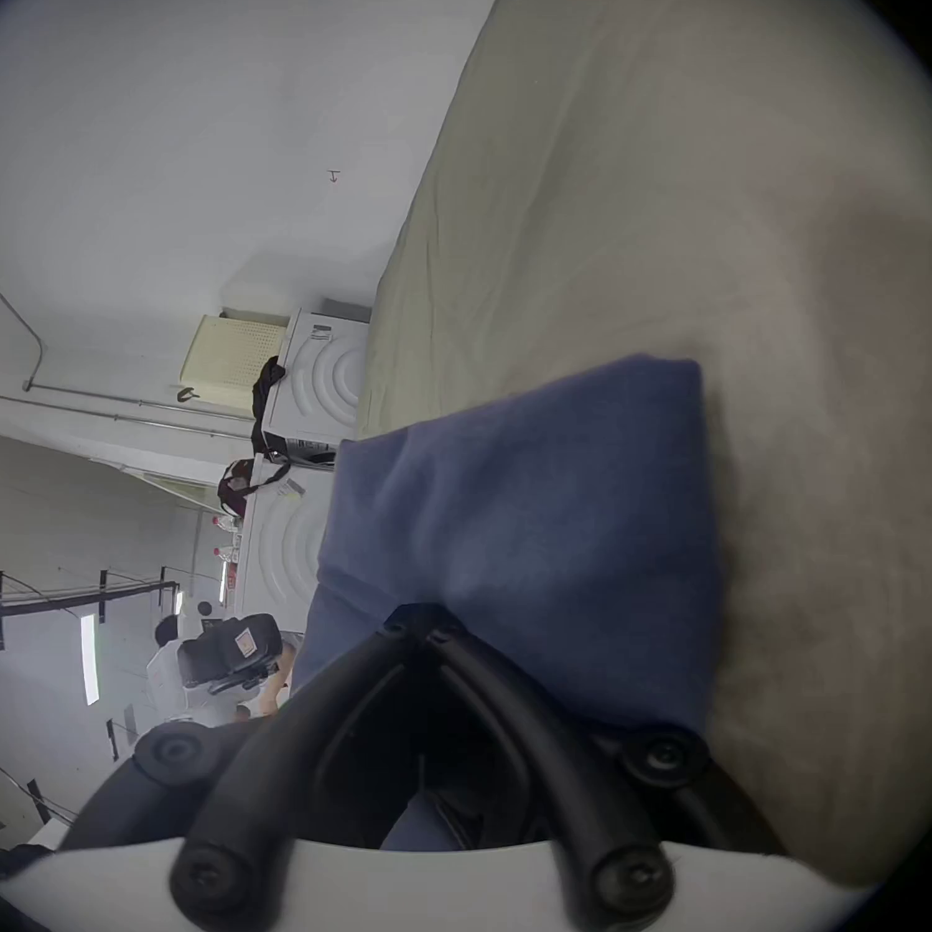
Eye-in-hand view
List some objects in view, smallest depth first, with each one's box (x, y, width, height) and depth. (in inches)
- white washing machine: [233, 455, 100, 178], 43.1 in
- white washing machine: [262, 310, 106, 150], 48.2 in
- beige plastic basket: [180, 316, 106, 97], 54.2 in

